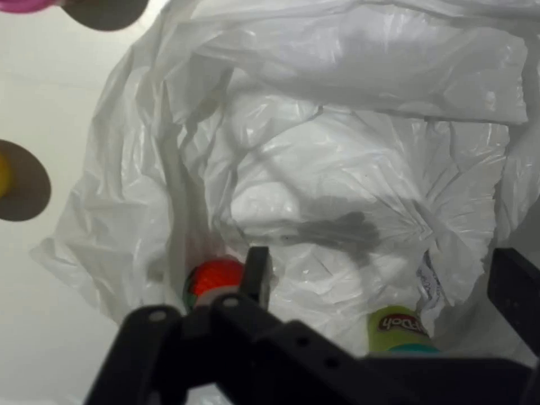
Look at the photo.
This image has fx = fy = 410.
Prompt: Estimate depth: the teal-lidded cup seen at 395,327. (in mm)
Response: Approximately 255 mm.

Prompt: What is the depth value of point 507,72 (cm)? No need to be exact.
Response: That's 20 cm.

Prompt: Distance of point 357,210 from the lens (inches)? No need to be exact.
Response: Roughly 10 in.

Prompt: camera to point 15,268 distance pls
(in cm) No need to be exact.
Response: Around 29 cm.

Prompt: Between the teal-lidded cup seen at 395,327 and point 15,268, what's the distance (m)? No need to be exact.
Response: About 0.25 m.

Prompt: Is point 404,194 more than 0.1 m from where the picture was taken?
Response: yes

